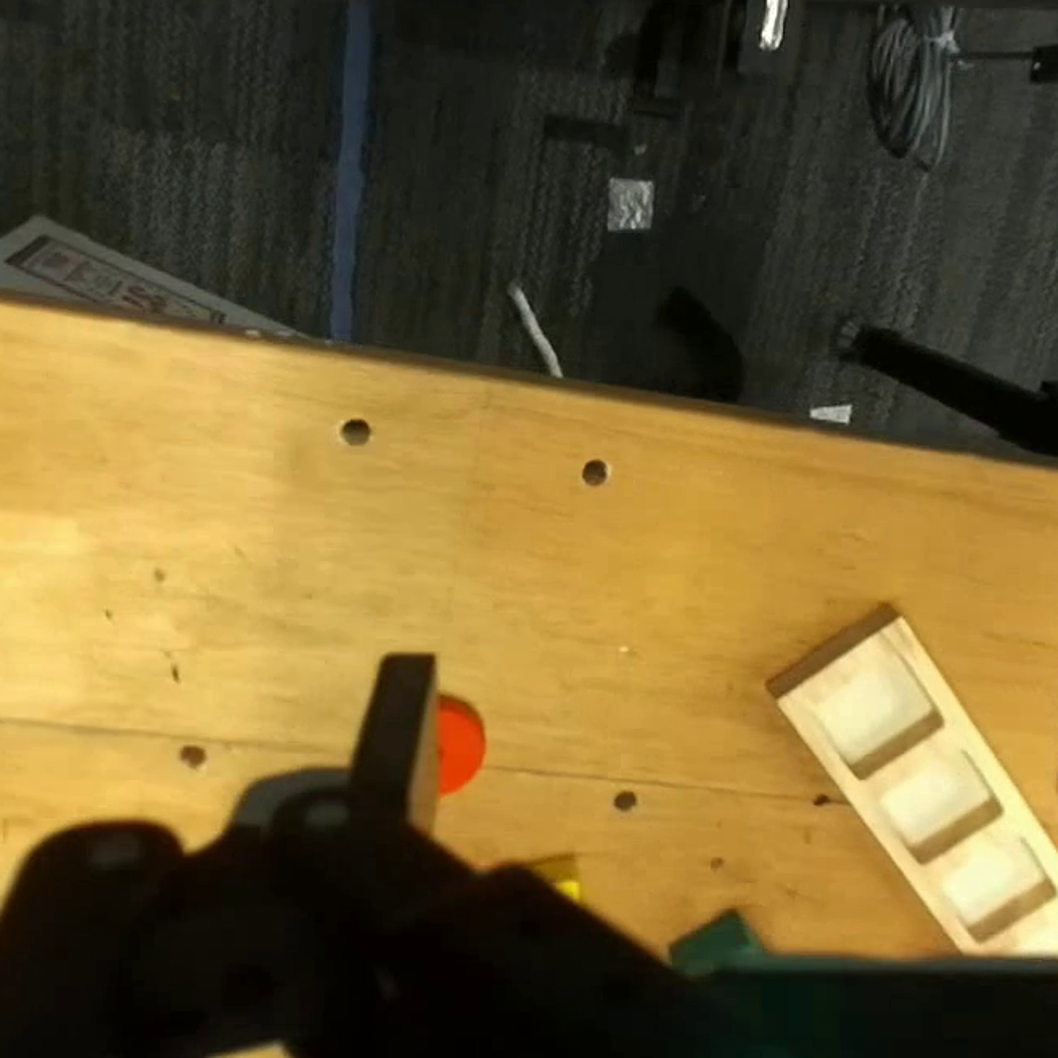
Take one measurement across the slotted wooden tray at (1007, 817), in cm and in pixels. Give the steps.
True size ≈ 5.4 cm
Opposite edges: (895, 865), (1013, 784)
Apparent size = sqrt((1013 - 895)^2 + (865 - 784)^2) = 143 px
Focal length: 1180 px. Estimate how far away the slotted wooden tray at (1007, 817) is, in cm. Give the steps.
Depth = focal length * true size / apparent size = 1180 * 5.4 / 143 = 44.6 cm
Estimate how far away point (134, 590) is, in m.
0.387
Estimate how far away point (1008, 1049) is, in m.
0.087
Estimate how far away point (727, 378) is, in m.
1.319
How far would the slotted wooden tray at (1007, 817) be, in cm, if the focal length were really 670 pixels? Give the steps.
Depth = focal length * true size / apparent size = 670 * 5.4 / 143 = 25.3 cm
